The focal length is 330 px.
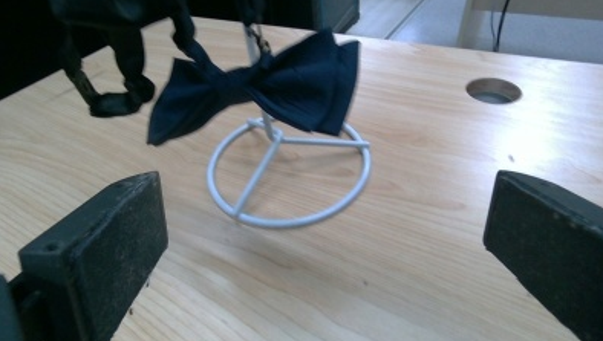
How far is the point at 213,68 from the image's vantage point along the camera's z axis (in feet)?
0.539

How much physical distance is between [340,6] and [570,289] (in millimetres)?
1835

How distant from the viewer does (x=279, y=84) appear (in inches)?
5.99

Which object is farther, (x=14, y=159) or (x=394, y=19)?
(x=394, y=19)

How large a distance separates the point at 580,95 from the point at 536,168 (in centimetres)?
12.1

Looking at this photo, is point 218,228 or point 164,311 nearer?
point 164,311

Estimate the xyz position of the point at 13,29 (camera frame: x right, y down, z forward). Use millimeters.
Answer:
(-689, -337, 778)

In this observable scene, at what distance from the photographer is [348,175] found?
265 mm

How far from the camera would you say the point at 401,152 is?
278mm

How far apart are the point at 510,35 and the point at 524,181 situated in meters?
2.052

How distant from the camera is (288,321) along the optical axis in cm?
19.0

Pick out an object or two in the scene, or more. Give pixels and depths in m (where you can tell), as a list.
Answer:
- bow tie (279, 80)
- rack (288, 181): 0.267 m

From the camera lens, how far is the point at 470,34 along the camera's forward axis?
4.415 feet

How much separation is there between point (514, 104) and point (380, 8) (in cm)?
213.8

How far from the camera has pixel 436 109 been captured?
1.032ft

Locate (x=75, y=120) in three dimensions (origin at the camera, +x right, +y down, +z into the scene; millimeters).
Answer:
(-255, -57, 370)

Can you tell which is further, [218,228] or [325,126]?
[218,228]

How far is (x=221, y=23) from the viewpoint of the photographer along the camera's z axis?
1.755 feet
